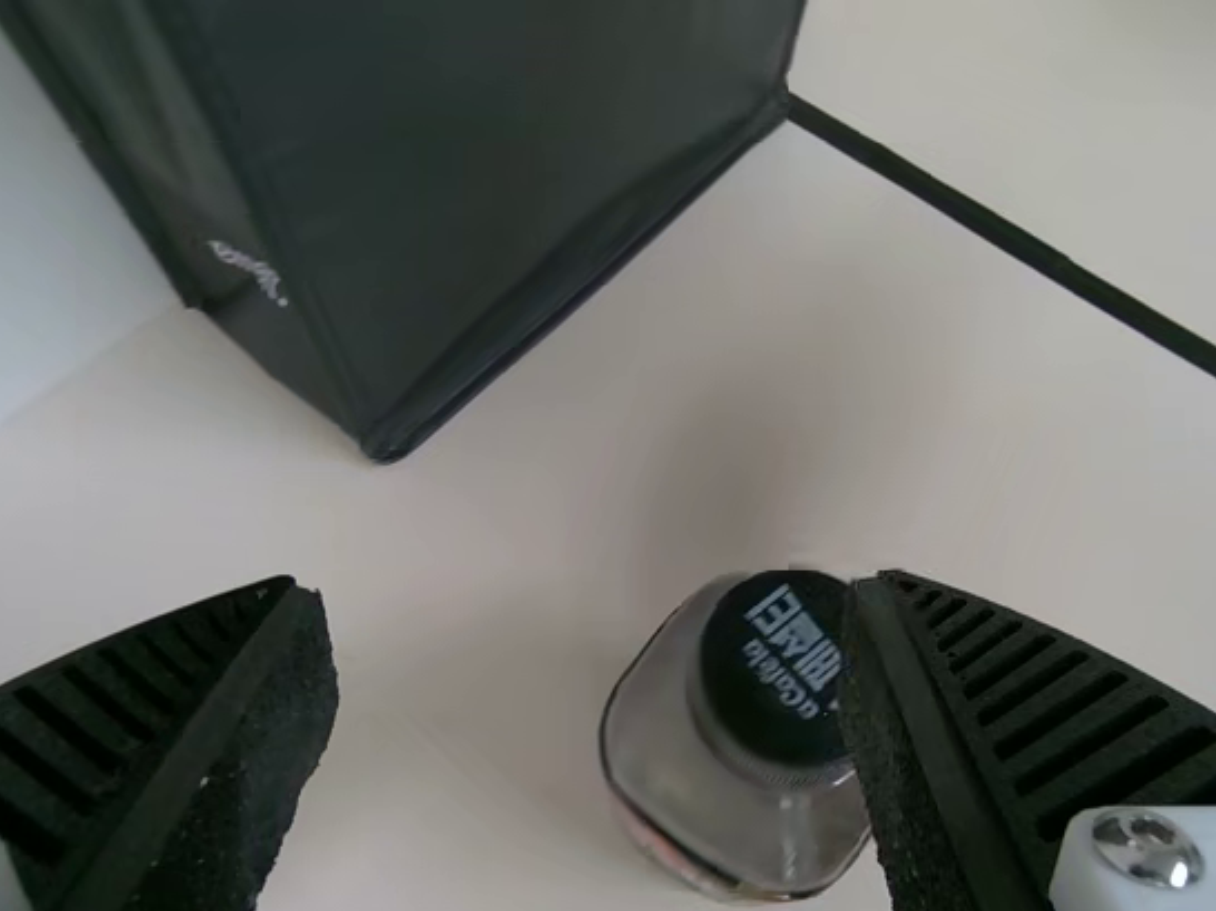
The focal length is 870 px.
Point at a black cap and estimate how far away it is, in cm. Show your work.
Pixel: (771, 651)
Edges: (772, 571), (774, 760)
Apparent size = √((774 − 772)² + (760 − 571)²) = 189 px
Physical size ≈ 3.9 cm
Distance from the camera = focal length × physical size / apparent size = 870 × 3.9 / 189 = 18.0 cm
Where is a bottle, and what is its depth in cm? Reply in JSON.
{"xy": [727, 767], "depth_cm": 17.9}
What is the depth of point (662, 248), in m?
0.41
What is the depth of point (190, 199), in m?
0.28
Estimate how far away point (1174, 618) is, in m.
0.34
